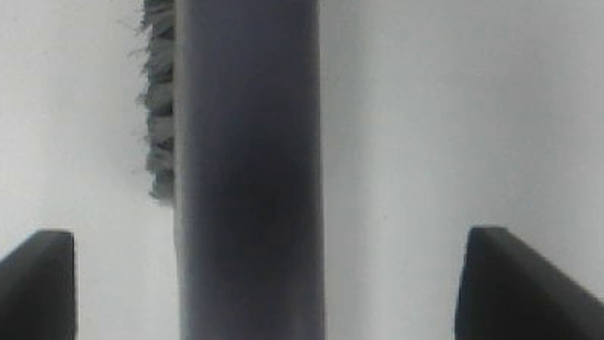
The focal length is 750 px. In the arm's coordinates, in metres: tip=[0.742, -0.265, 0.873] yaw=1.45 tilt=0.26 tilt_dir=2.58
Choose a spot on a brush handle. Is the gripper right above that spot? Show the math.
Brush handle: pixel (246, 157)
Spot straight below the gripper: (250, 230)
Error right in the picture ≈ -0.001 m
Error up in the picture ≈ 0.014 m
Picture right, in the arm's axes = (cos(yaw), sin(yaw)) = (cos(1.45), sin(1.45)) = (0.121, 0.993)
Picture up, in the arm's axes = (-sin(yaw), cos(yaw)) = (-0.993, 0.121)
Move = error right * picture right + error up * picture up = -0.001 * (0.121, 0.993) + 0.014 * (-0.993, 0.121) = (-0.014, 0.001) m
Target = tip + move = (0.742, -0.265) + (-0.014, 0.001) = (0.728, -0.264) m
Length of the move = sqrt((-0.014)^2 + 0.001^2) = 0.014 m
Lined up (within 0.02 m)? 0.014 < 0.02, so yes
